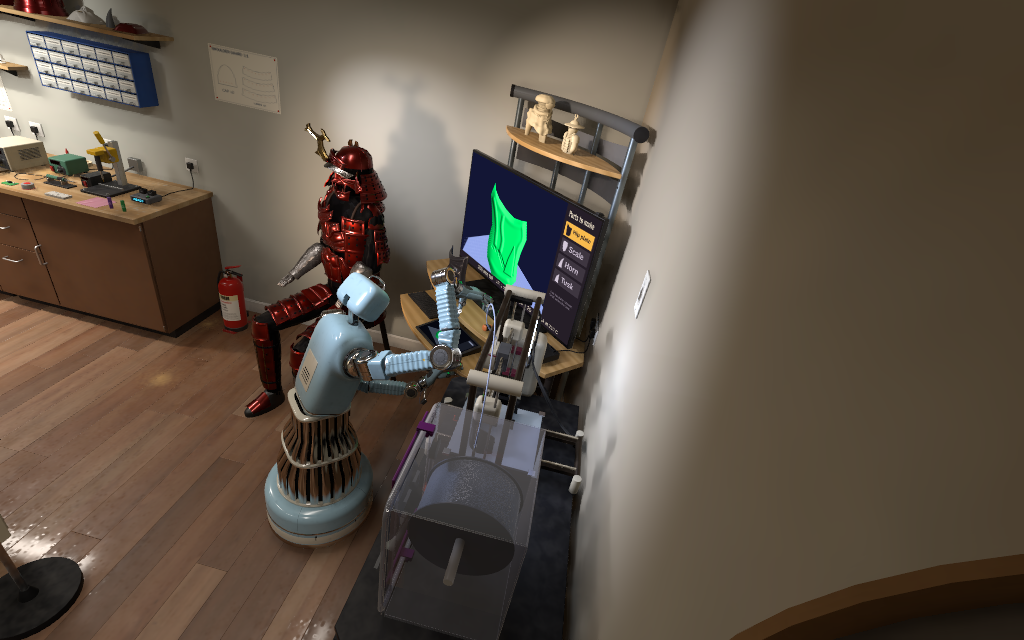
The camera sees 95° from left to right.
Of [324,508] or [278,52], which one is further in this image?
[278,52]

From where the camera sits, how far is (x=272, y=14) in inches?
100.70

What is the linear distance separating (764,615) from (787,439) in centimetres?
17.1

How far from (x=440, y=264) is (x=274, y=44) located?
151.3cm

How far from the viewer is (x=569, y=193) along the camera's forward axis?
275.5 centimetres

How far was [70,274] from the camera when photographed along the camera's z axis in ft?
9.656

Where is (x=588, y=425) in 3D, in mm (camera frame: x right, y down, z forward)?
(298, 411, 1836)

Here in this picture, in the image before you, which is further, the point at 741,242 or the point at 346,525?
the point at 346,525

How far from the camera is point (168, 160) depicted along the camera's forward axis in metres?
3.092

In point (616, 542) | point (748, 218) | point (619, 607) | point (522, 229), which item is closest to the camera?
point (748, 218)

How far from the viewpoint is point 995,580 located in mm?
98

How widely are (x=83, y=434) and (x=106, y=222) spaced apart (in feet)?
3.897

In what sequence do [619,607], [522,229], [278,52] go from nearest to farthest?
[619,607]
[522,229]
[278,52]

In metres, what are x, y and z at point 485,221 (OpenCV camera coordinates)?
(-0.146, -0.541, 2.588)

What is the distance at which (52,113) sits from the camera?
3.069 metres

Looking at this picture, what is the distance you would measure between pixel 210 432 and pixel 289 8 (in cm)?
232.9

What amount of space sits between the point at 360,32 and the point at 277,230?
54.98 inches

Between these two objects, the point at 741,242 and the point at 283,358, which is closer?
the point at 741,242

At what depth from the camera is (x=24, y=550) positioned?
6.290ft

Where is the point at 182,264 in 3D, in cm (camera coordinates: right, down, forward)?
(-212.6, -35.8, 304.1)

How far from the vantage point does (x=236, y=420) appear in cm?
266.9

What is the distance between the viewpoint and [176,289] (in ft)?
9.979

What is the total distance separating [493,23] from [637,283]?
1717 millimetres
